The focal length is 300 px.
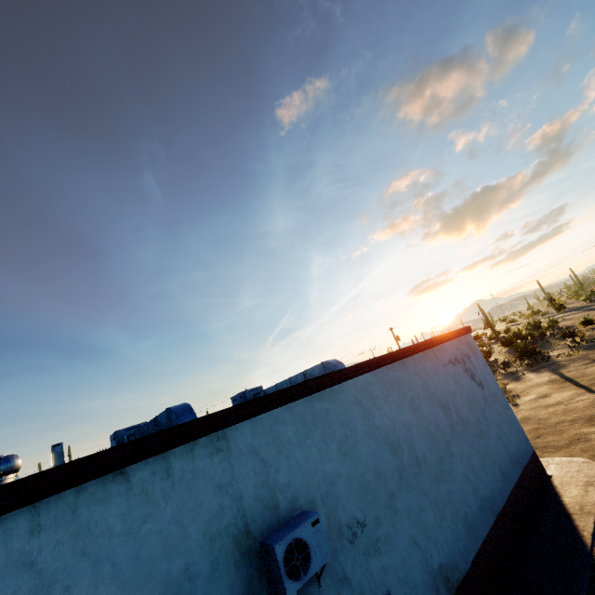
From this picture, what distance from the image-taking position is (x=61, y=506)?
3035 millimetres

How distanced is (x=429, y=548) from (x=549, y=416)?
12.7 m

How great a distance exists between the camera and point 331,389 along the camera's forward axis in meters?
5.79

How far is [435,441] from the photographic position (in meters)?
6.89

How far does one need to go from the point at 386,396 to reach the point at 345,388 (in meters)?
1.22

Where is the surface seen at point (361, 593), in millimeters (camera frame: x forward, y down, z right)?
(4363, 4343, 934)

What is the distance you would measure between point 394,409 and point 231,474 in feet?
12.9

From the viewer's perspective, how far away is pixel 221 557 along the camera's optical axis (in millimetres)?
3605

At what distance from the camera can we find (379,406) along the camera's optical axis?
6.34 metres

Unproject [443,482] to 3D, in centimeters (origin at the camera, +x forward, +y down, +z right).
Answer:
(643, 401, 316)

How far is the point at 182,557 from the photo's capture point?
3398 mm

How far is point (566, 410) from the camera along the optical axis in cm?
1395

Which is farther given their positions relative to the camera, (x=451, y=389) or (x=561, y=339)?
(x=561, y=339)

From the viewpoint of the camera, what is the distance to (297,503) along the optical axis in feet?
14.5

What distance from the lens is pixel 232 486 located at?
4.02 meters

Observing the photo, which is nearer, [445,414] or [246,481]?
[246,481]

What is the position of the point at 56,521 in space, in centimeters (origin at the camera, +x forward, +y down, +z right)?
(297, 223, -241)

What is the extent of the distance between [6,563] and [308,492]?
343 cm

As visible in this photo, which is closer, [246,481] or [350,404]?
[246,481]

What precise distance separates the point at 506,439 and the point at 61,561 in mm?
10437

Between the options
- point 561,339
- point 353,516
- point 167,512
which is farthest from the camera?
point 561,339

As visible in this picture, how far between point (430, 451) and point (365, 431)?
2.02 metres

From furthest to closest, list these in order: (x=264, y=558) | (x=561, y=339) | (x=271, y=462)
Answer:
(x=561, y=339) → (x=271, y=462) → (x=264, y=558)
